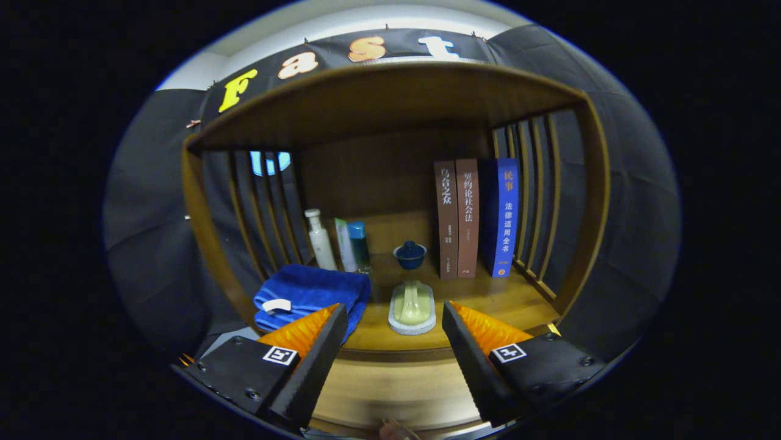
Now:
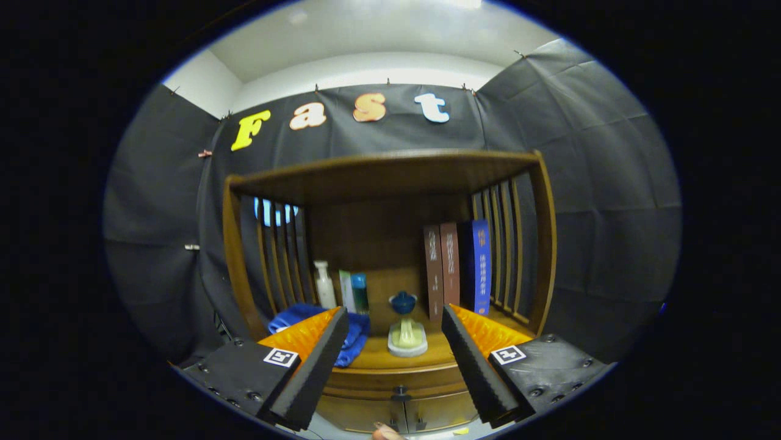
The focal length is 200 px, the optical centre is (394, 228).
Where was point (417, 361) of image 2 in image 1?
[420, 341]
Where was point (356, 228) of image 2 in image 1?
[353, 168]
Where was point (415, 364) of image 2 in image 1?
[419, 345]
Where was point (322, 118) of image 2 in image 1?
[313, 64]
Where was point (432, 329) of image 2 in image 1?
[442, 292]
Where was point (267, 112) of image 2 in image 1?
[253, 71]
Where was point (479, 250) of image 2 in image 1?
[505, 196]
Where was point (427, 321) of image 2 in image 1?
[437, 281]
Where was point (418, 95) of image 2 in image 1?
[422, 37]
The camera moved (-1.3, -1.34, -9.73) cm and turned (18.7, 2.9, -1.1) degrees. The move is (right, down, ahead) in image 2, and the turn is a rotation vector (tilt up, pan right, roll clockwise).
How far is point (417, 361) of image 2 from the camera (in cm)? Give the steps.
Match in image 1: (420, 341)
Lens distortion: too large to triangulate
Estimated depth: about 27.9 cm
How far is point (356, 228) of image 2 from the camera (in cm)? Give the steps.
Match in image 1: (353, 168)
Lens distortion: too large to triangulate
Estimated depth: about 62.6 cm
